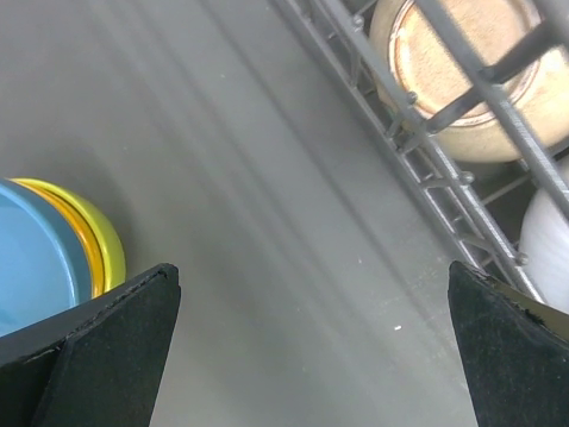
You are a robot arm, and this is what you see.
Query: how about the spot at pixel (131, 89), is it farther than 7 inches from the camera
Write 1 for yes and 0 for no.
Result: 1
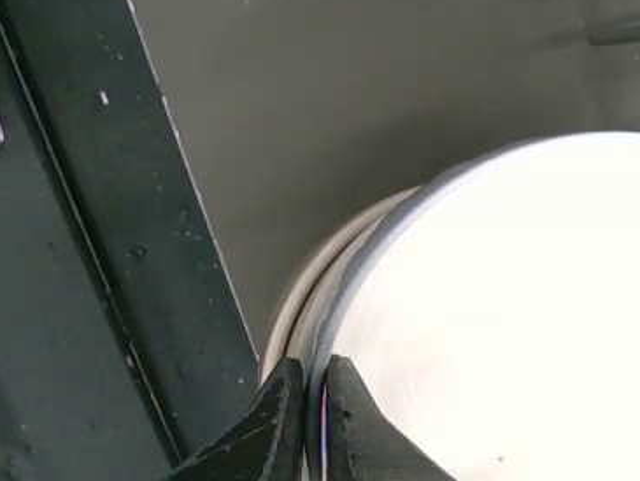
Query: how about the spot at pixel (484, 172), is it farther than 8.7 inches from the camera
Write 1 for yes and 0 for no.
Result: 0
